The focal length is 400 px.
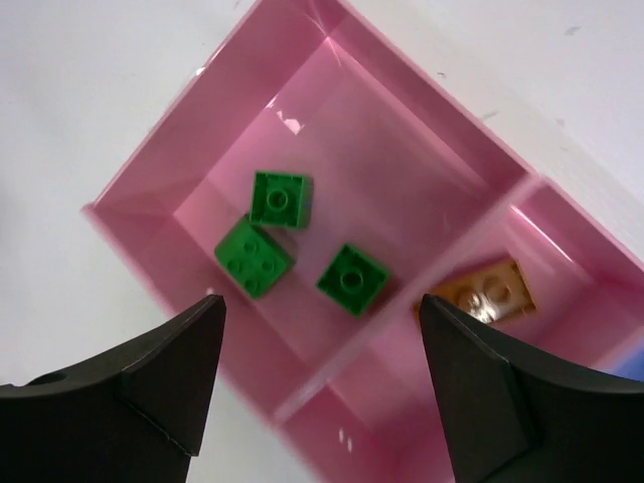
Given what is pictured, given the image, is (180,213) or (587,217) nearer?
(587,217)

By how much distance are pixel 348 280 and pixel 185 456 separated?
0.136 metres

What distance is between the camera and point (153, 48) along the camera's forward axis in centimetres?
27.8

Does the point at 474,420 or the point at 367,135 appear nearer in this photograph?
the point at 474,420

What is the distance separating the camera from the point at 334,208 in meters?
0.249

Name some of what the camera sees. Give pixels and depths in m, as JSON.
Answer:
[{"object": "pink tray", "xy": [150, 191], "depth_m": 0.234}]

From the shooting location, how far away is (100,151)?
11.39 inches

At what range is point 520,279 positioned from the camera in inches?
8.61

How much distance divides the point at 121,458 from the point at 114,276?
0.248 metres

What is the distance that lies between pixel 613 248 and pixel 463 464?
0.364 ft

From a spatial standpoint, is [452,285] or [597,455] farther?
[452,285]

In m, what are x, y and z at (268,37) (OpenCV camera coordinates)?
(-0.032, -0.110, 0.207)

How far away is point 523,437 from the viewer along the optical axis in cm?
7.4

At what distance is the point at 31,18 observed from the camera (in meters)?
0.300

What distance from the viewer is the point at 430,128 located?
0.234 m

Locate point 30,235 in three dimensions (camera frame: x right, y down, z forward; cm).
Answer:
(-23.3, -0.8, 30.5)

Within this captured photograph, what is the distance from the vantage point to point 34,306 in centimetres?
30.5

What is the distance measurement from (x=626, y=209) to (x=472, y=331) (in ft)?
0.572
